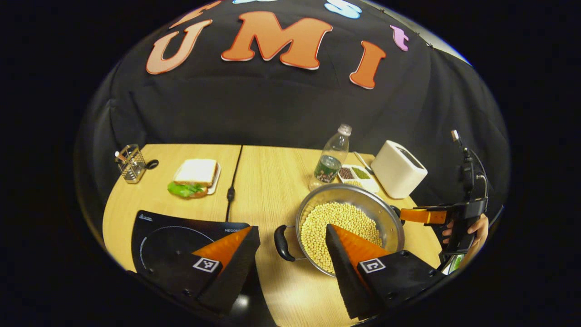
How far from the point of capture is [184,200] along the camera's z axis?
279mm

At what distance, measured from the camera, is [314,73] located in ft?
1.345

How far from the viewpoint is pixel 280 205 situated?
13.84 inches

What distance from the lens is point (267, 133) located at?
57.0cm

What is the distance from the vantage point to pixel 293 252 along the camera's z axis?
9.87 inches

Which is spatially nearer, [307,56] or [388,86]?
[307,56]

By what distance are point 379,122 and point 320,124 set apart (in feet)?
1.123

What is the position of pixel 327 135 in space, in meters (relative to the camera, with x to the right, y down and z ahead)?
(0.168, -0.150, 0.628)

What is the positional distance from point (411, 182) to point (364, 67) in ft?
1.809

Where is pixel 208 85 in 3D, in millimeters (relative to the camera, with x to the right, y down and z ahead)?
(-282, -307, 361)

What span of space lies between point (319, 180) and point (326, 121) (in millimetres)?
330

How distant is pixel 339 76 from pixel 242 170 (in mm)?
525

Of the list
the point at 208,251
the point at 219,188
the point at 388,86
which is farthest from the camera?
the point at 388,86

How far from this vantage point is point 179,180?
0.275m

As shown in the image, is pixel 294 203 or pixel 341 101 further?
pixel 341 101

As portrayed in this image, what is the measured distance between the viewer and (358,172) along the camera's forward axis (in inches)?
20.52

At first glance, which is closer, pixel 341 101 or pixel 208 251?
pixel 208 251

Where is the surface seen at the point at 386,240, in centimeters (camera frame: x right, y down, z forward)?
(24.9, 22.4, 25.7)

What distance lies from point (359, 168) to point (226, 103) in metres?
0.588

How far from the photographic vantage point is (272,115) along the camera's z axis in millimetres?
512

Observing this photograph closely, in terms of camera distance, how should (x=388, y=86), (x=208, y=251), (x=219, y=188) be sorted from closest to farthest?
(x=208, y=251), (x=219, y=188), (x=388, y=86)

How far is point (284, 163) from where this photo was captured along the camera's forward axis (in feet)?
1.660

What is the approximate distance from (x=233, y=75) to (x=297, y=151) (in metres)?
0.416
